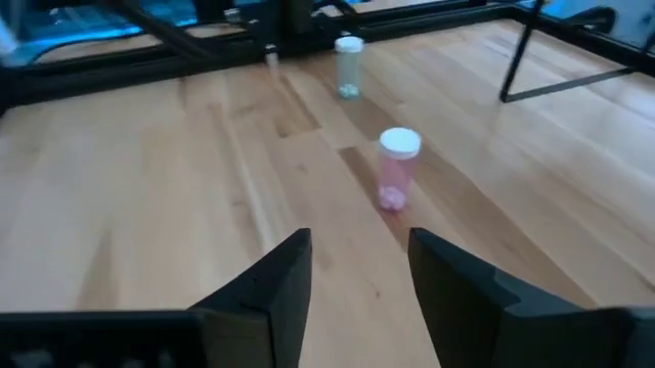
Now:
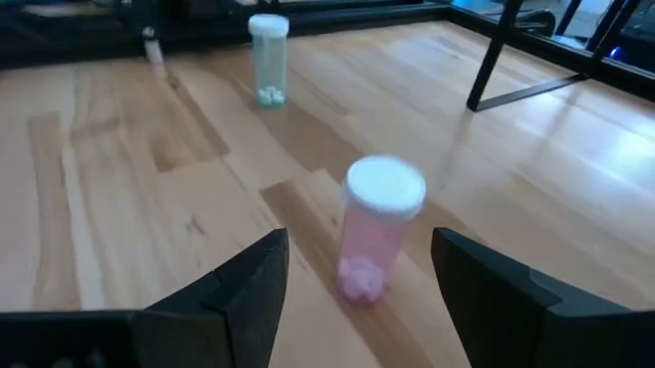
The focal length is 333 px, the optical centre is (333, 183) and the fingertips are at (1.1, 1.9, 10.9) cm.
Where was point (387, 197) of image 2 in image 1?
[400, 147]
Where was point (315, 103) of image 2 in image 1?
[379, 95]
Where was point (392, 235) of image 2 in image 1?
[404, 168]
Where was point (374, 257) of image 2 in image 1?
[397, 185]
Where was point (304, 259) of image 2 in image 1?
[360, 187]
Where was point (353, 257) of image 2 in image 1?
[387, 186]
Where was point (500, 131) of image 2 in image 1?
[525, 119]
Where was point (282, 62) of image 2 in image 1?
[356, 68]
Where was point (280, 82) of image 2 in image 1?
[355, 81]
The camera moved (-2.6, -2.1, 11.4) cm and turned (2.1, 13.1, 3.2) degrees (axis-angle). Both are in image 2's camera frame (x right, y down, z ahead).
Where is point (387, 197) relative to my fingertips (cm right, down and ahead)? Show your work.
Match in image 1: (400, 147)
Lens distortion: small
Without the rotation = (400, 147) rotated by (-2.1, -13.1, -3.2) degrees = (321, 158)
Disparity in x = 321 - 387 = -66 px
Pixels from centre = 321 - 333 = -12 px
Depth = (focal length · move right - pixels from centre · move ahead) / disparity = (333 · (-2.6) - (-12) · 11.4) / (-66) = (-865.8 - (-136.8)) / (-66) = -729 / (-66) = 11.0 cm
Right of the camera = (x - centre x) · depth / focal length = (387 - 333) · 11.0 / 333 = 1.8 cm
Down from the camera = (y - centre y) · depth / focal length = (197 - 183) · 11.0 / 333 = 0.5 cm
Offset = (right, down, depth) - fingertips = (1.8, 0.5, 11.0) - (1.1, 1.9, 10.9) = (0.7, -1.4, 0.1) cm
Is that point where the fingertips would close? maybe
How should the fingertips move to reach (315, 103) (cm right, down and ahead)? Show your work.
Match in image 1: (379, 95)
Lens distortion: small
Without the rotation = (379, 95) rotated by (-2.1, -13.1, -3.2) degrees = (298, 108)
Disparity in x = 298 - 315 = -17 px
Pixels from centre = 298 - 333 = -35 px
Depth = (focal length · move right - pixels from centre · move ahead) / disparity = (333 · (-2.6) - (-35) · 11.4) / (-17) = (-865.8 - (-399)) / (-17) = -466.8 / (-17) = 27.5 cm
Right of the camera = (x - centre x) · depth / focal length = (315 - 333) · 27.5 / 333 = -1.5 cm
Down from the camera = (y - centre y) · depth / focal length = (103 - 183) · 27.5 / 333 = -6.6 cm
Offset = (right, down, depth) - fingertips = (-1.5, -6.6, 27.5) - (1.1, 1.9, 10.9) = (-2.6, -8.5, 16.6) cm
Is that point where the fingertips would close? no
